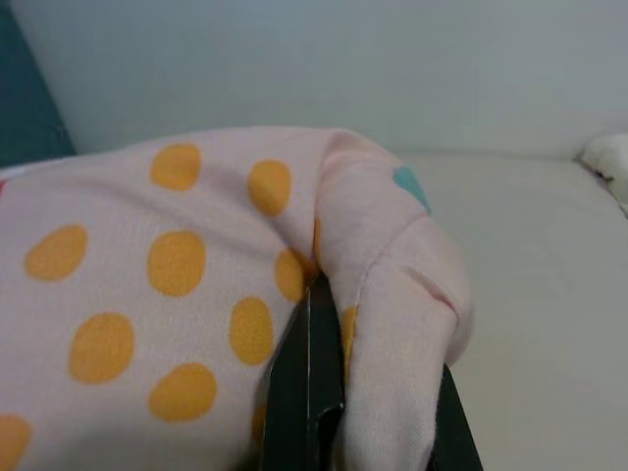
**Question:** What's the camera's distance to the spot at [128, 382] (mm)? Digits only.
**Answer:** 70

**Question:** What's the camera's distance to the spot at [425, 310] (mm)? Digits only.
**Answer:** 72

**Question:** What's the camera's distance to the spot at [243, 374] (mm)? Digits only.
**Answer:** 79

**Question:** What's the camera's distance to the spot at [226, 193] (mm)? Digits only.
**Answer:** 99

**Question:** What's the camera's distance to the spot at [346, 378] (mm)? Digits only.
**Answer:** 65

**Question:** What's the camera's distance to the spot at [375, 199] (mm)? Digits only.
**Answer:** 100

